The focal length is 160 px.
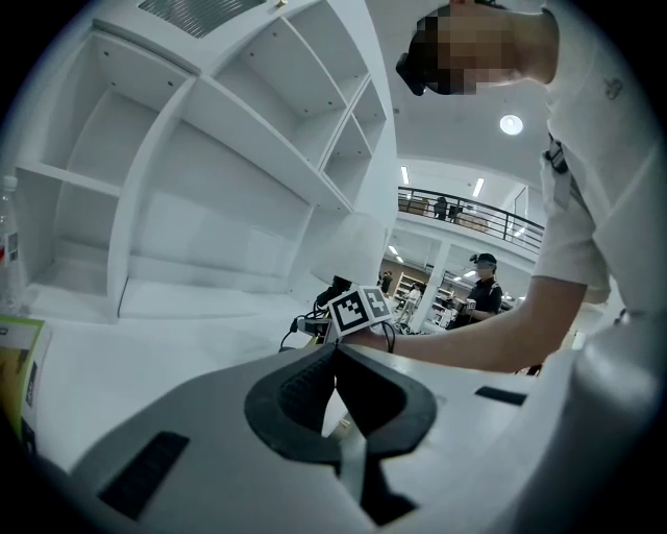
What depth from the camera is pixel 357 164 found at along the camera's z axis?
72.7 cm

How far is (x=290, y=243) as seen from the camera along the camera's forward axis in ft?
2.636

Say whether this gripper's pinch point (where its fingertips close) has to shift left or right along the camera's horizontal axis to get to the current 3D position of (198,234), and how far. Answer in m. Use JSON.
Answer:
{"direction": "left", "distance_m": 0.470}

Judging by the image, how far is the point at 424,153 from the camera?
3863 mm

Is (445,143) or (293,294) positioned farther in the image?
(445,143)

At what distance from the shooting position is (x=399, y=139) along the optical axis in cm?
401.2

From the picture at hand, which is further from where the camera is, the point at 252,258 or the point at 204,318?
the point at 252,258

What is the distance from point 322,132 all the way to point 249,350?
0.726 meters

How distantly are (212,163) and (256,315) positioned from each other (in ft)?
1.776

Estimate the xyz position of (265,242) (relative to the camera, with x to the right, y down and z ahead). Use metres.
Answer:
(-0.310, -0.110, 0.679)

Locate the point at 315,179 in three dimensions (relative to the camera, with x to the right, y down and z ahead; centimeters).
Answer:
(-6.4, -30.6, 51.1)

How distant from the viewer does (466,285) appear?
4.491 metres

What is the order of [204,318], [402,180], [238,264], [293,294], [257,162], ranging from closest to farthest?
1. [204,318]
2. [257,162]
3. [238,264]
4. [293,294]
5. [402,180]

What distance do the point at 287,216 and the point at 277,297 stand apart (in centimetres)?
40.2

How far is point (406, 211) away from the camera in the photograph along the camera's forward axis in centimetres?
435.0

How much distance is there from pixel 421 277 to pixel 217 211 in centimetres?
530.4

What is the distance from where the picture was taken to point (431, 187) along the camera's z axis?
4337 mm

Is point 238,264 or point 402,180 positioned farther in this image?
point 402,180

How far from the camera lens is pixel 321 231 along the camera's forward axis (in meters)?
0.800

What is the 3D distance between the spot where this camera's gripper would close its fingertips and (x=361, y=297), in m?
0.140

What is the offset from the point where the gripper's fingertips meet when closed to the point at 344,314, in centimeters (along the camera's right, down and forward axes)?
(1.0, 2.6, 14.3)

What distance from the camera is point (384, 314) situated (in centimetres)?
25.1

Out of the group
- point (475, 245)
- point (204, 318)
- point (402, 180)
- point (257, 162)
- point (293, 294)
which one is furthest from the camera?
point (402, 180)

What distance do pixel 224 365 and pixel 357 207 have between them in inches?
30.09

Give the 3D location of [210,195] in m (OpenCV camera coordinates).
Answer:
(-0.419, -0.241, 0.427)

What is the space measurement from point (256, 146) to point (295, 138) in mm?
262

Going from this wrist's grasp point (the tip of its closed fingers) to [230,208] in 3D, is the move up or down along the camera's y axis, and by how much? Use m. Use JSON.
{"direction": "up", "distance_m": 0.270}
